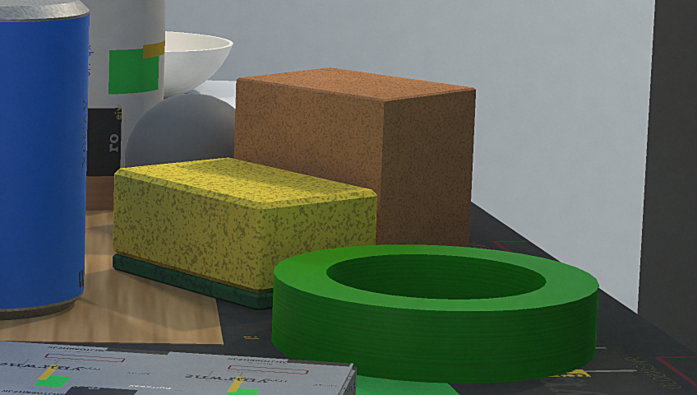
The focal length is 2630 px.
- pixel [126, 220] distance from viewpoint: 39.5 inches
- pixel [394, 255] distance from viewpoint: 37.0 inches
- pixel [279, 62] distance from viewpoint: 174.0 inches
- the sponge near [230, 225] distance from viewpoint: 37.6 inches
